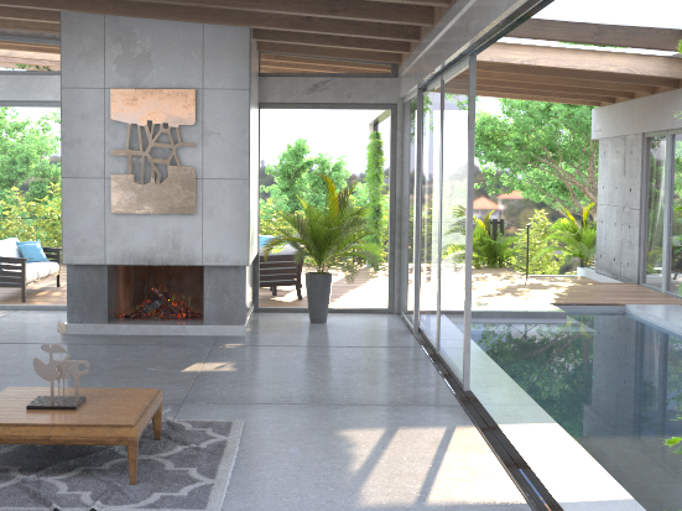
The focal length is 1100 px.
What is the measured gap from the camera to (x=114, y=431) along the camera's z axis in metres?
6.09

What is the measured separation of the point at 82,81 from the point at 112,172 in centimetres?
103

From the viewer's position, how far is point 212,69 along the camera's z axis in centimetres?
1176

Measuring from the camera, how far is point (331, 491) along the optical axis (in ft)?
20.0

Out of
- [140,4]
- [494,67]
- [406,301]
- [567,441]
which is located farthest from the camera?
[494,67]

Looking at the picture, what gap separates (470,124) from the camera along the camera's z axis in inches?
349

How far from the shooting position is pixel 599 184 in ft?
67.4

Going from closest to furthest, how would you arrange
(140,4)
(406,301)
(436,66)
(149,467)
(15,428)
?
1. (15,428)
2. (149,467)
3. (436,66)
4. (140,4)
5. (406,301)

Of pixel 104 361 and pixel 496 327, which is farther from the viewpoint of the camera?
pixel 496 327

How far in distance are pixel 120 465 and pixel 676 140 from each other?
40.2 ft

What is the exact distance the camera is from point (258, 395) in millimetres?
8756

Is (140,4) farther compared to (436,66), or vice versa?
(140,4)

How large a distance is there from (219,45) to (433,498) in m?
6.99

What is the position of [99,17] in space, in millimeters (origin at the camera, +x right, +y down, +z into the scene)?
(-2591, -2551, 11681)

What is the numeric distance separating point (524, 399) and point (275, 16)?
4770mm

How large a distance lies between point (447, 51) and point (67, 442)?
15.8 ft

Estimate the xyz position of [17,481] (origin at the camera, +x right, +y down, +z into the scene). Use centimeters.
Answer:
(-183, 128, 613)

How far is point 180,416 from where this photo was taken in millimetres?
7938

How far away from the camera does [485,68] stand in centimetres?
1644

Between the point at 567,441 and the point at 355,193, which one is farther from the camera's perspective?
the point at 355,193

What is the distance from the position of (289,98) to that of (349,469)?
8030mm

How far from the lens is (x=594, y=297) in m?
16.1

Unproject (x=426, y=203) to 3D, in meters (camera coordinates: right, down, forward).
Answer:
(0.92, -0.57, 11.99)
